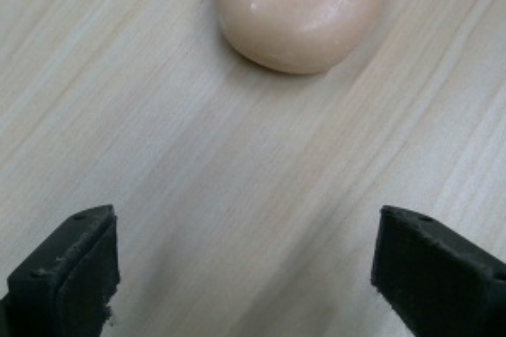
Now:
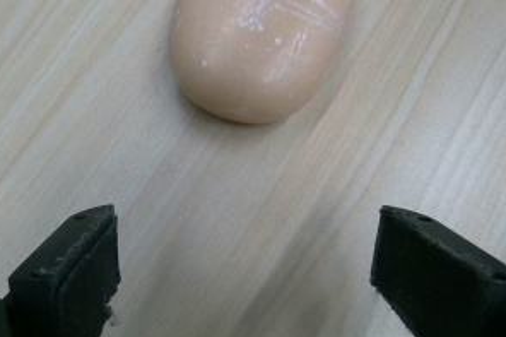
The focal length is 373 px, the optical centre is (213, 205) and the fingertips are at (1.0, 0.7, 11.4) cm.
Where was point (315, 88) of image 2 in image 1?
[360, 38]
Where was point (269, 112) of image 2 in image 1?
[313, 58]
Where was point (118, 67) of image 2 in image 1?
[162, 16]
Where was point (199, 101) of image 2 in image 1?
[242, 48]
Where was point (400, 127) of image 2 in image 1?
[440, 86]
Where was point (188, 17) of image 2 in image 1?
out of view
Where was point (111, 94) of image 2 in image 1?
[154, 42]
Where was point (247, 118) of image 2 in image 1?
[289, 66]
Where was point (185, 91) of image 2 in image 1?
[230, 36]
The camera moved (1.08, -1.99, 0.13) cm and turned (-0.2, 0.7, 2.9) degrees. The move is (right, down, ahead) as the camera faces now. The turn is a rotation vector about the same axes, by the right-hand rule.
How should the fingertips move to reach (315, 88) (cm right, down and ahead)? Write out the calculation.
Match in image 1: (360, 38)
Lens distortion: small
Without the rotation = (360, 38) rotated by (0.2, -0.7, -2.9) degrees = (346, 30)
Disparity in y = 30 - 88 = -58 px
Pixels from centre = 30 - 205 = -175 px
Depth = (focal length × move down - pixels from centre × move ahead) / disparity = (373 × (-1.99) - (-175) × 0.13) / (-58) = (-742.27 - (-22.75)) / (-58) = -719.52 / (-58) = 12.4 cm
Right of the camera = (x - centre x) × depth / focal length = (315 - 213) × 12.4 / 373 = 3.4 cm
Down from the camera = (y - centre y) × depth / focal length = (88 - 205) × 12.4 / 373 = -3.9 cm
From the fingertips = (right, down, depth) - fingertips = (3.4, -3.9, 12.4) - (1.0, 0.7, 11.4) = (2.4, -4.6, 1.0) cm
Between the fingers? no
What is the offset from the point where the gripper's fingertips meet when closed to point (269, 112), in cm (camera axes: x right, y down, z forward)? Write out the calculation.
Match in image 1: (313, 58)
Lens distortion: small
Without the rotation = (313, 58) rotated by (0.2, -0.7, -2.9) degrees = (301, 52)
Disparity in y = 52 - 112 = -60 px
Pixels from centre = 52 - 205 = -153 px
Depth = (focal length × move down - pixels from centre × move ahead) / disparity = (373 × (-1.99) - (-153) × 0.13) / (-60) = (-742.27 - (-19.89)) / (-60) = -722.38 / (-60) = 12.0 cm
Right of the camera = (x - centre x) × depth / focal length = (269 - 213) × 12.0 / 373 = 1.8 cm
Down from the camera = (y - centre y) × depth / focal length = (112 - 205) × 12.0 / 373 = -3.0 cm
From the fingertips = (right, down, depth) - fingertips = (1.8, -3.0, 12.0) - (1.0, 0.7, 11.4) = (0.8, -3.7, 0.6) cm
Between the fingers? no
